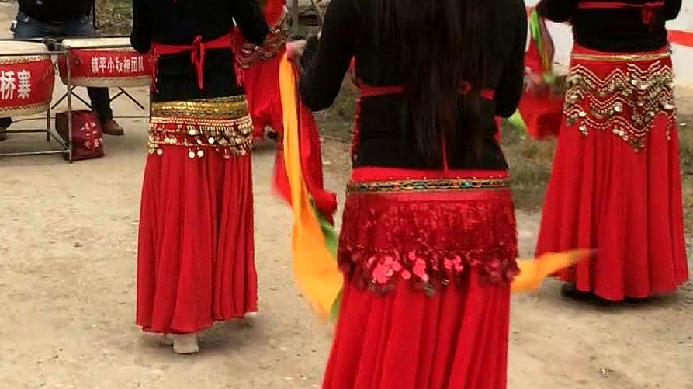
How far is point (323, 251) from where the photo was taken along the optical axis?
406 centimetres

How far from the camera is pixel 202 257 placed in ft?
18.7

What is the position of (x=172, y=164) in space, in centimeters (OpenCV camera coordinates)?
(-72, -12, 565)

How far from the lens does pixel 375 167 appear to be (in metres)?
3.51

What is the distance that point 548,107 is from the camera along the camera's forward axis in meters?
5.77

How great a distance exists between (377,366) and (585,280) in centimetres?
306

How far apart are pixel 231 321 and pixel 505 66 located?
9.97 feet

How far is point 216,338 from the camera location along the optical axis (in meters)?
6.03

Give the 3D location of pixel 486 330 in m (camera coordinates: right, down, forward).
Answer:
(0.35, 0.34, 3.53)

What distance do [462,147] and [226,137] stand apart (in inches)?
93.5

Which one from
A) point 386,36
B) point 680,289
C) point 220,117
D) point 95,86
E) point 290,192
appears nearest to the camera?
point 386,36

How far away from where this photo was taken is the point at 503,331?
11.8 ft

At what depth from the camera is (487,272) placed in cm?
352

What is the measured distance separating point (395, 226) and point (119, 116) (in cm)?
891

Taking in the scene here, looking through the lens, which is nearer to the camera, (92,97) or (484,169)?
(484,169)

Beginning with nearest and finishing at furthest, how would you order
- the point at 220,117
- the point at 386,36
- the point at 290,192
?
the point at 386,36 → the point at 290,192 → the point at 220,117

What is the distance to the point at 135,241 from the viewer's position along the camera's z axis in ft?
25.1

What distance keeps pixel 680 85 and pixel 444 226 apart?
9.03 meters

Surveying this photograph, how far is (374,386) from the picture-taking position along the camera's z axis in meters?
3.51

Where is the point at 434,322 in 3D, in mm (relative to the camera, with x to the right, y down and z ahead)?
(219, 320, 3503)

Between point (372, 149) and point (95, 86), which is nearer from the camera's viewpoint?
point (372, 149)

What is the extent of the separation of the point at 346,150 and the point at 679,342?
184 inches

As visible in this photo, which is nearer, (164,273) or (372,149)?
(372,149)
